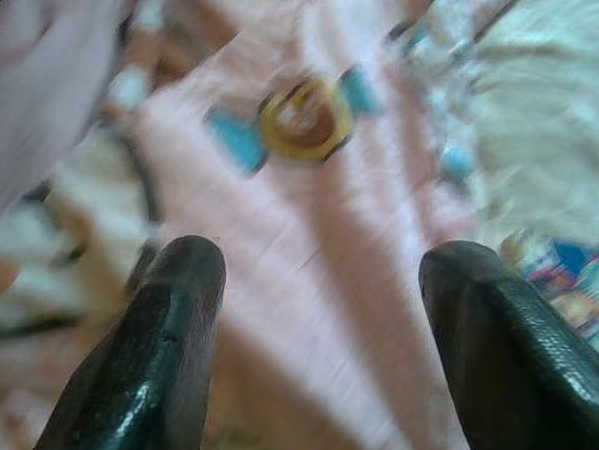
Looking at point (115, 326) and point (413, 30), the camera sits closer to point (115, 326).
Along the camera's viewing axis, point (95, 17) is 38.5 cm out.
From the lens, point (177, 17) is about 42.6 cm away.
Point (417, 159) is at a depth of 35.3 cm.
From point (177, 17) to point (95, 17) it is 7.6 cm.
